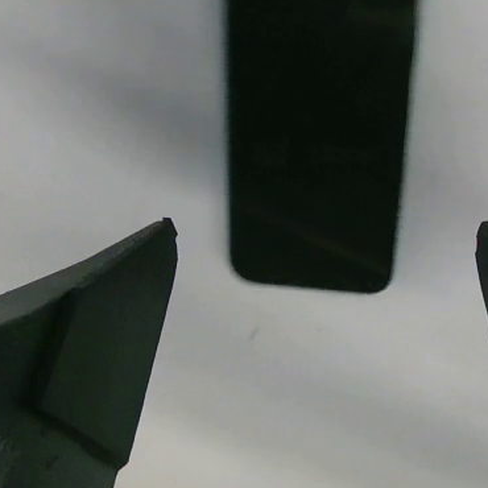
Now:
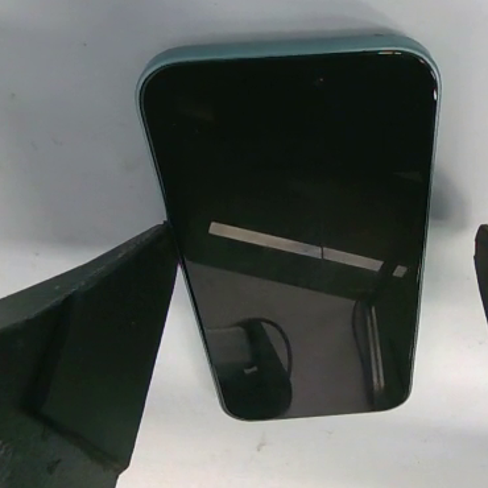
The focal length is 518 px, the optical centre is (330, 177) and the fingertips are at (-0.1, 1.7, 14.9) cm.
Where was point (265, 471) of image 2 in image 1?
[258, 361]
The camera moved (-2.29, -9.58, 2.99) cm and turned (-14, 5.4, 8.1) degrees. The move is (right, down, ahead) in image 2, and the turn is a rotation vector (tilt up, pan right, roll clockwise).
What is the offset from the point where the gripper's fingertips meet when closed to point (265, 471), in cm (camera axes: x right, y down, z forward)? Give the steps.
In image 1: (258, 361)
Lens distortion: small
Corrected for the turn = (258, 361) rotated by (14, -5.4, -8.1) degrees = (230, 241)
Shift in y = 241 − 471 = -230 px
Pixels from centre = 241 − 177 = 64 px
Depth = (focal length × move down − pixels from centre × move ahead) / shift = (518 × (-9.58) − 64 × 2.99) / (-230) = (-4962.44 − 191.36) / (-230) = -5153.8 / (-230) = 22.4 cm
Right of the camera ≈ -2.8 cm
Down from the camera ≈ 12.9 cm
From the fingertips = (right, down, depth) − fingertips = (-2.8, 12.9, 22.4) − (-0.1, 1.7, 14.9) = (-2.7, 11.2, 7.5) cm
Would the fingertips close on that exact spot? no
